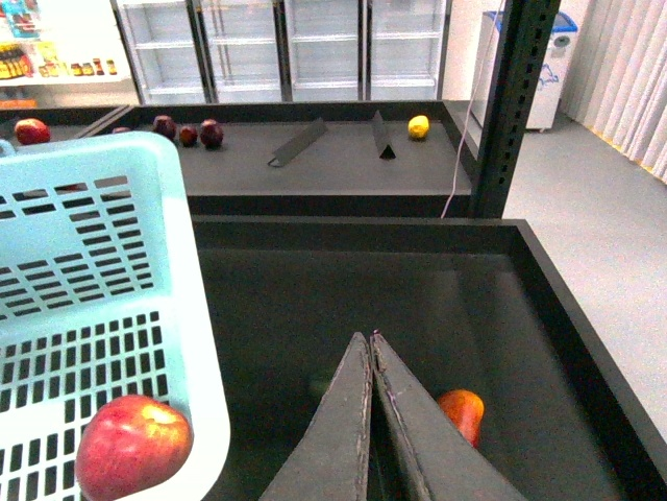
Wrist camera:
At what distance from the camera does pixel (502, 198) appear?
873 millimetres
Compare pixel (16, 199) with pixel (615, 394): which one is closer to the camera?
pixel (16, 199)
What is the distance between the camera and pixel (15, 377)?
390 millimetres
